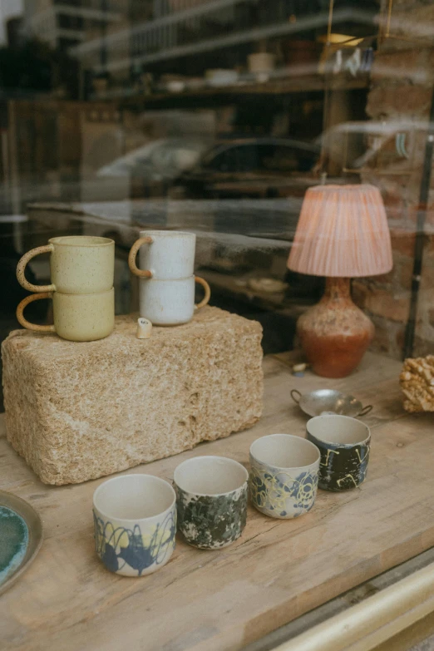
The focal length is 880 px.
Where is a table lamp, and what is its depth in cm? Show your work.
Pixel: (339, 258)
Endpoints: (331, 376), (346, 186)
Span in the image = sqrt((346 - 331)**2 + (376 - 186)**2) = 191 px
Actual span ~ 30.1 cm
Distance from the camera = focal length * actual span / span in the image = 880 * 30.1 / 191 = 138.7 cm
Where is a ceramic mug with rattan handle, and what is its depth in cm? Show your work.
Pixel: (74, 265)
Endpoints: (17, 271), (114, 261)
Span in the image = sqrt((114 - 17)**2 + (271 - 261)**2) = 98 px
Actual span ~ 11.9 cm
Distance from the camera = focal length * actual span / span in the image = 880 * 11.9 / 98 = 106.9 cm
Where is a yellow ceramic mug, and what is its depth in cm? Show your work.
Pixel: (75, 315)
Endpoints: (17, 313), (114, 316)
Span in the image = sqrt((114 - 17)**2 + (316 - 313)**2) = 97 px
Actual span ~ 12.0 cm
Distance from the camera = focal length * actual span / span in the image = 880 * 12.0 / 97 = 108.9 cm
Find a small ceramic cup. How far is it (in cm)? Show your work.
Pixel: (135, 524)
Endpoints: (133, 575), (136, 475)
Span in the image = sqrt((136 - 133)**2 + (575 - 475)**2) = 100 px
Actual span ~ 10.4 cm
Distance from the camera = focal length * actual span / span in the image = 880 * 10.4 / 100 = 91.5 cm
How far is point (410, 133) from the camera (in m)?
1.458
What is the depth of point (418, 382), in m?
1.260
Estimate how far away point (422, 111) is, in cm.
143.3
